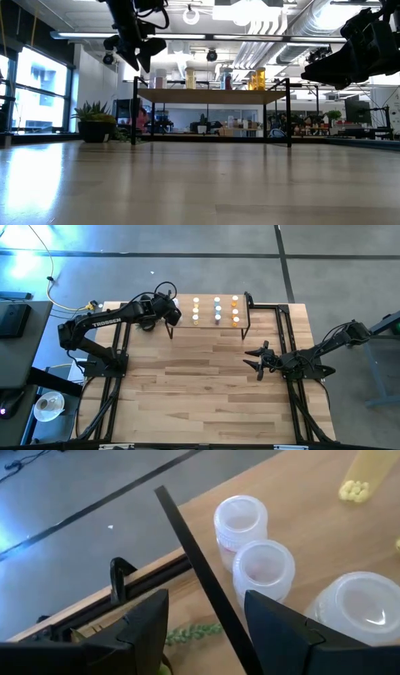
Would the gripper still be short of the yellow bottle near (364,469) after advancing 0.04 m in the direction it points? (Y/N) Y.
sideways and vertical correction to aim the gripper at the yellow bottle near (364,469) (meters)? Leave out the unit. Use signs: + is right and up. [+0.112, +0.065]
